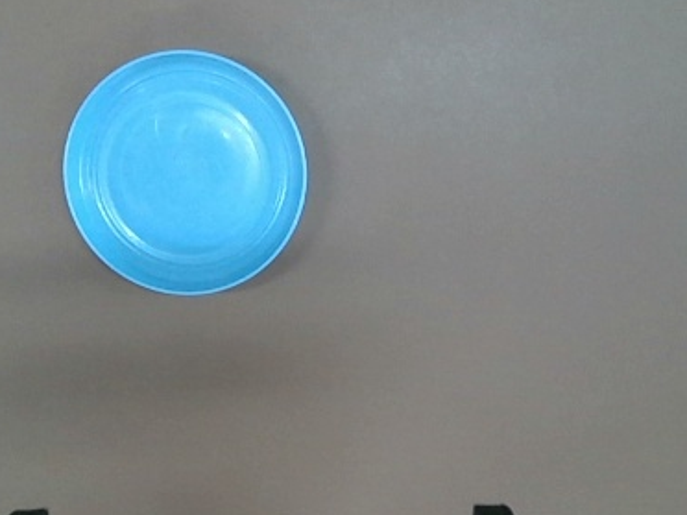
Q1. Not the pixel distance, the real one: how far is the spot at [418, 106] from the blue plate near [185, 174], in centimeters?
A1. My estimate is 20.1 cm.

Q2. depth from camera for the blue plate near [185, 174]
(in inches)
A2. 23.4 in, roughly.

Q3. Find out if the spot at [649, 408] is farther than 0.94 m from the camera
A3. nope

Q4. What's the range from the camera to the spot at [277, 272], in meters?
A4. The depth is 0.613 m.

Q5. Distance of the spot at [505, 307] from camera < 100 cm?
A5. yep

